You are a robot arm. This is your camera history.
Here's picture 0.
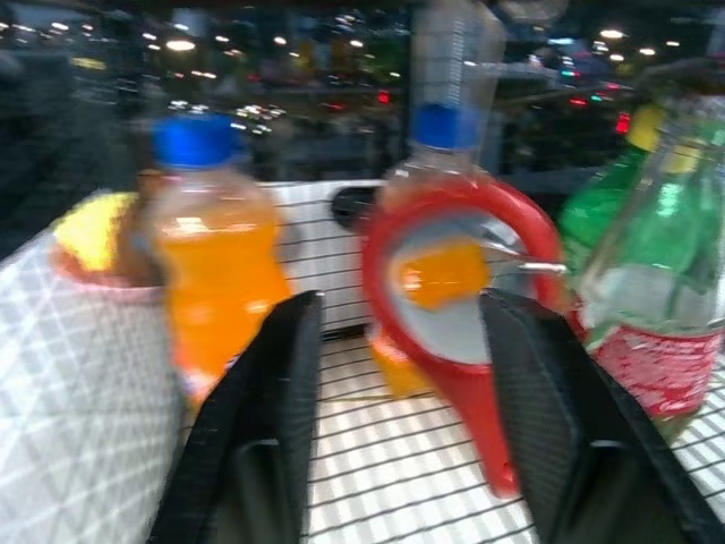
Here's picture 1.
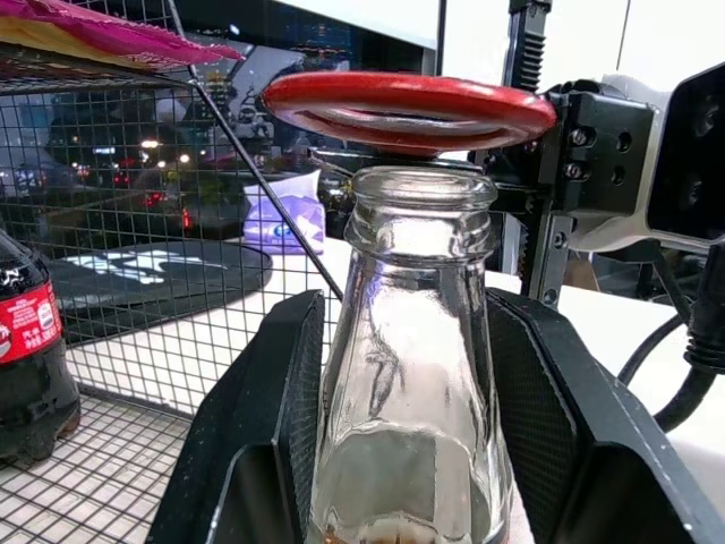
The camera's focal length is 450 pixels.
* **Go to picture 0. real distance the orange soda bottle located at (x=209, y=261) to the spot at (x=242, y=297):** 2.3cm
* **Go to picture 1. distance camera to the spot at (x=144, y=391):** 31.9cm
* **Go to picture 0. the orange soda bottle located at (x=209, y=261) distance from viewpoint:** 18.9cm
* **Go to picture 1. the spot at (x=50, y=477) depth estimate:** 24.0cm
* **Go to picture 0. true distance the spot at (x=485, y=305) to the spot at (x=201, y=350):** 14.7cm
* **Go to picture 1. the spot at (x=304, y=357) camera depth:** 8.8cm
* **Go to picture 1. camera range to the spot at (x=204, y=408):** 6.6cm
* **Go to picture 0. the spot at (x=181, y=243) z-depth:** 18.4cm
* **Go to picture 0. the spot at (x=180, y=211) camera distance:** 18.5cm
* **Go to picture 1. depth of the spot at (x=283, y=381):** 7.1cm
